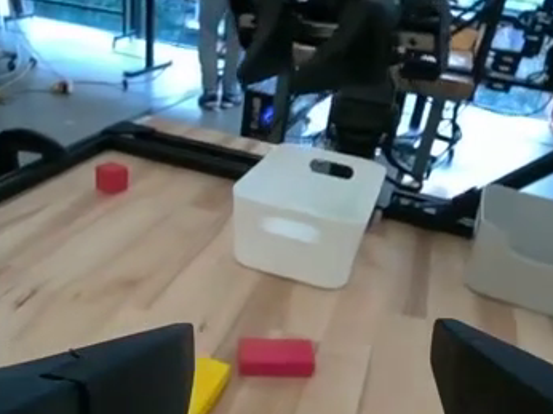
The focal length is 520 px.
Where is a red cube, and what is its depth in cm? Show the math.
Location: (277, 358)
Endpoints: (238, 357), (314, 357)
Apparent size = 314 - 238 = 76 px
Real size ≈ 6.2 cm
Depth = focal length × real size / apparent size = 520 × 6.2 / 76 = 42.4 cm
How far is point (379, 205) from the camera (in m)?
0.690
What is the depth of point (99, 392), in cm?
6.7
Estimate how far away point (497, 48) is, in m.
2.131
